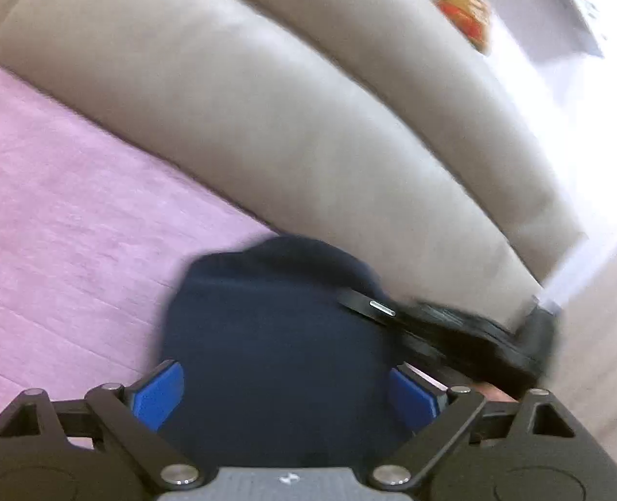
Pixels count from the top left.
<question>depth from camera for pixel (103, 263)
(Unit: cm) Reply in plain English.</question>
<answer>The range from the camera to pixel (103, 263) is 37.1 cm.</answer>
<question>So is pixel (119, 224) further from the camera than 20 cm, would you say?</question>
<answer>yes</answer>
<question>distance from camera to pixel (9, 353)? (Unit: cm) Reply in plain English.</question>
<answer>In this image, the depth of pixel (9, 353) is roughly 21.9 cm.</answer>
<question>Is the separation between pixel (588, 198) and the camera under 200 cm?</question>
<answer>yes</answer>
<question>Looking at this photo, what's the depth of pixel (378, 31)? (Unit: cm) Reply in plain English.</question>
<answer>The distance between the lens and pixel (378, 31) is 60.5 cm.</answer>
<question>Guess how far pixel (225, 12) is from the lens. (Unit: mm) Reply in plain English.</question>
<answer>Relative to the camera, pixel (225, 12) sits at a depth of 520 mm.</answer>
